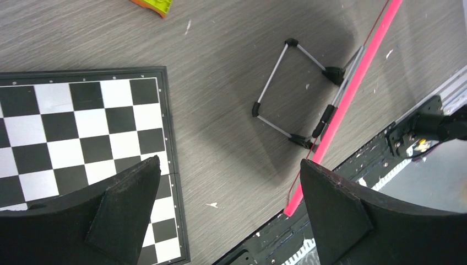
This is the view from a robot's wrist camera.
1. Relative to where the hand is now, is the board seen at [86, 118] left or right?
Left.
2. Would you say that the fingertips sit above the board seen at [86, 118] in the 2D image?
No.
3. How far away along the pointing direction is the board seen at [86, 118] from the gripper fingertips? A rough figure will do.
5 inches.
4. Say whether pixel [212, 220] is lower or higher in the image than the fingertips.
Lower.
